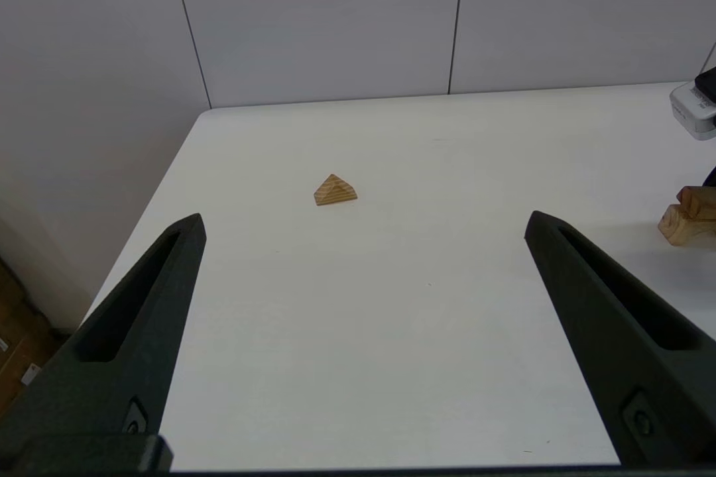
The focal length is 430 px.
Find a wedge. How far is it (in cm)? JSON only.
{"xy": [335, 191], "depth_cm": 49.3}
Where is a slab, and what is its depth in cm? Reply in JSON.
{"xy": [709, 200], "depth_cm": 38.2}
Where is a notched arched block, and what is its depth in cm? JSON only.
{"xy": [679, 231], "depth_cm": 40.1}
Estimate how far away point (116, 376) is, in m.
0.071
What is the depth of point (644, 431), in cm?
7.5
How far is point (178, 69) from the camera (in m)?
0.680
